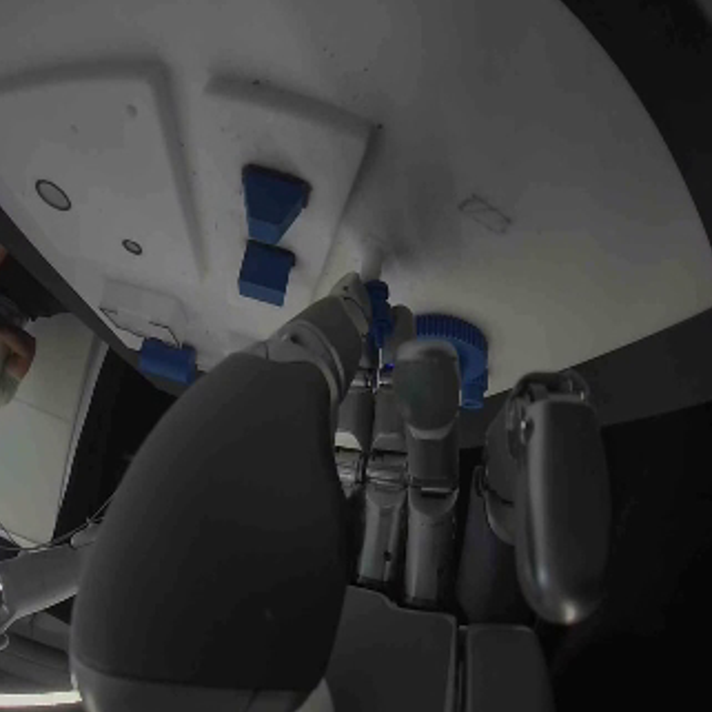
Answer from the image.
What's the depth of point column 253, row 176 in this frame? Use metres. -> Depth: 0.090 metres.
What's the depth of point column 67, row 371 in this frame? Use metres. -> Depth: 1.223 metres.
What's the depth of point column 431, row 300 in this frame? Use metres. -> Depth: 0.152 metres.
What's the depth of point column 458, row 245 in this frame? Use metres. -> Depth: 0.119 metres.
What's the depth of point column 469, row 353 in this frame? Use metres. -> Depth: 0.162 metres.
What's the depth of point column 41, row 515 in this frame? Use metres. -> Depth: 0.992 metres.
